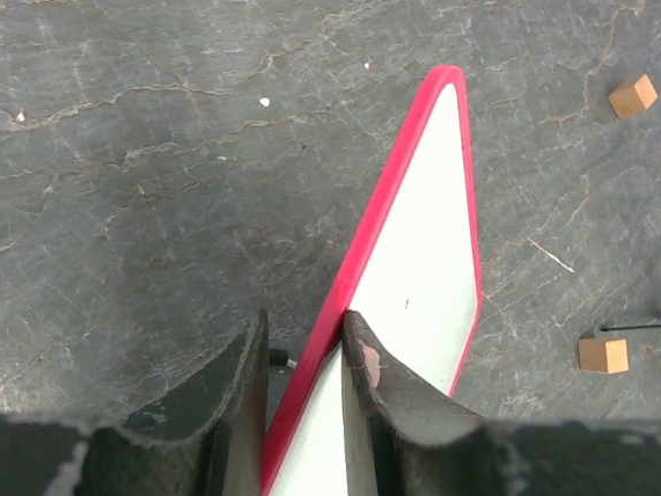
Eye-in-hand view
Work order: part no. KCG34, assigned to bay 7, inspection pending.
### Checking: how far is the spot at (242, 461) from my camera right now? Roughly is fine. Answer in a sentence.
It's about 3 in away.

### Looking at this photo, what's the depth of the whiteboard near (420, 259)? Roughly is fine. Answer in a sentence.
I'd estimate 8 in.

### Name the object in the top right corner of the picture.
a small wooden block

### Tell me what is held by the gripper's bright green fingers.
The fingers are dark grey or black, not green; they hold a white panel with a pinkish-red edge.

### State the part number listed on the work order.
The part number on the work order is KCG34.

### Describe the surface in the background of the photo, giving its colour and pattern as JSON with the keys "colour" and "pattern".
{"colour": "dark grey", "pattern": "stone-like with pale veins"}

